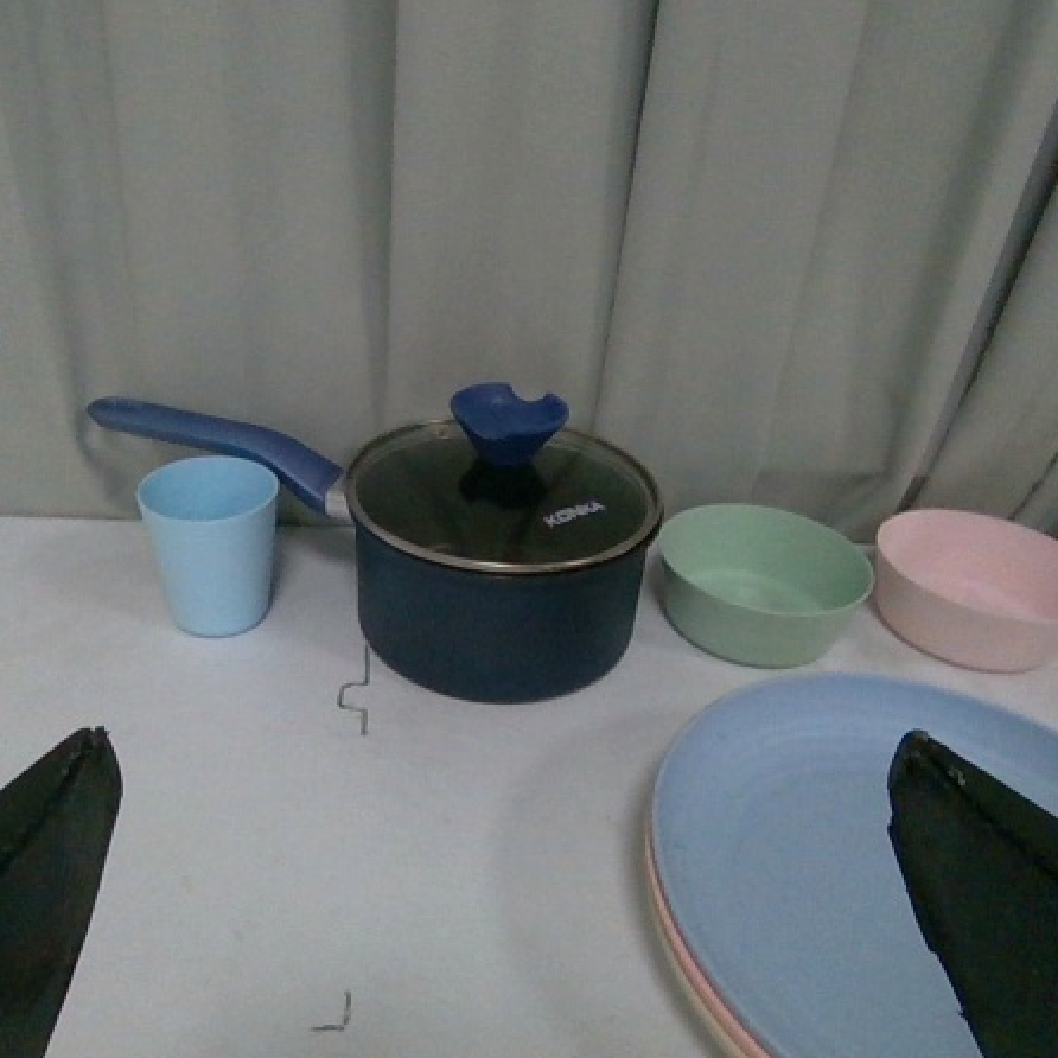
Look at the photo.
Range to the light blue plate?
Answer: I'd estimate 43.4 centimeters.
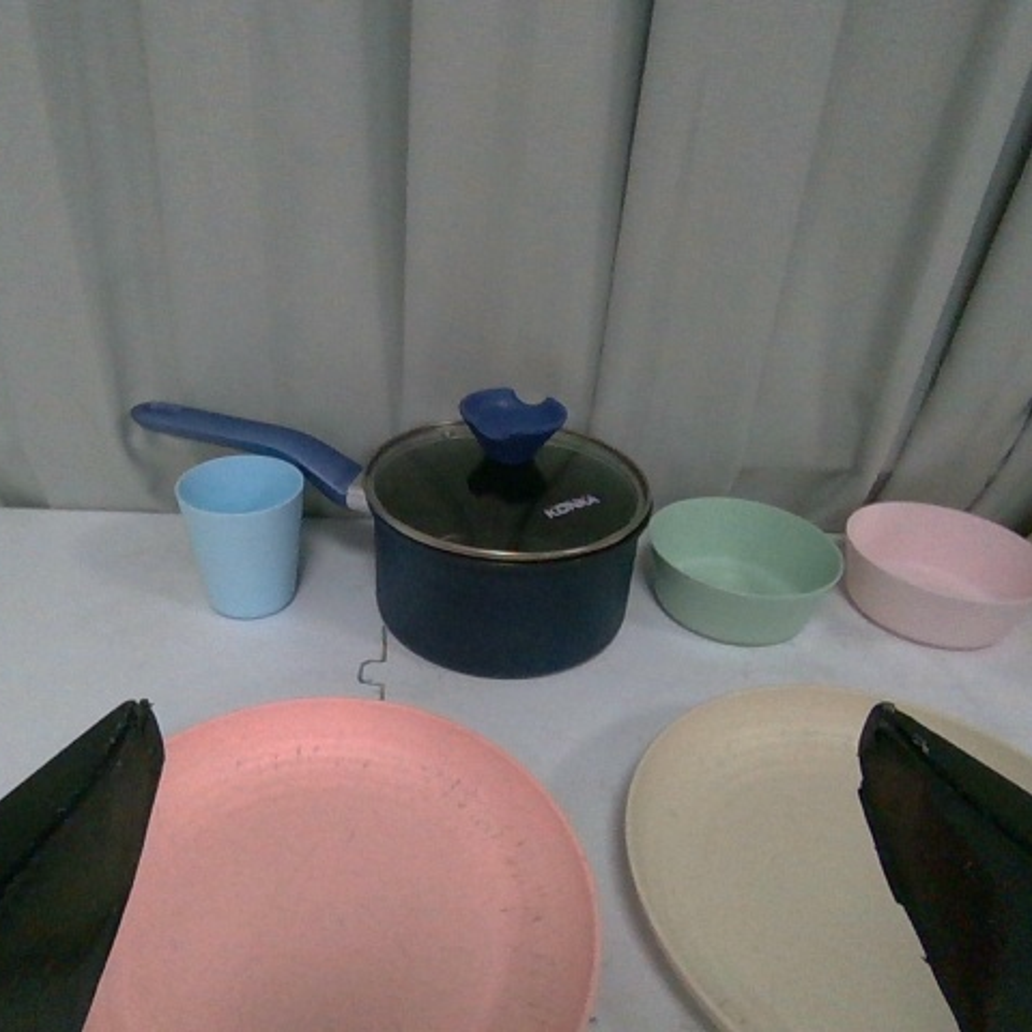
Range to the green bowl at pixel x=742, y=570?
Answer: I'd estimate 60.3 centimeters.
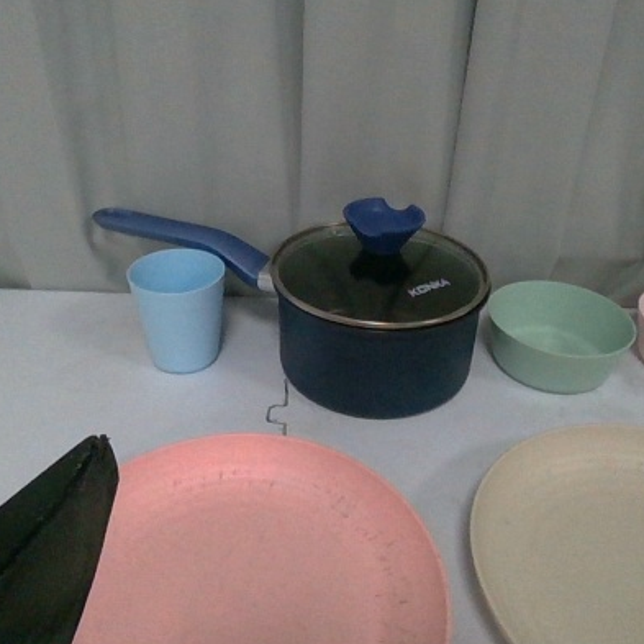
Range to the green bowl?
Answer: I'd estimate 60.3 centimeters.
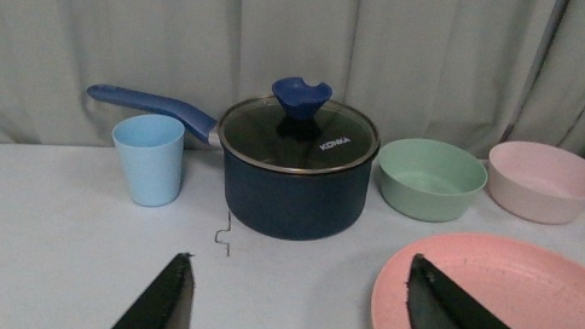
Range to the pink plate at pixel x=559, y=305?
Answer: I'd estimate 42.1 centimeters.
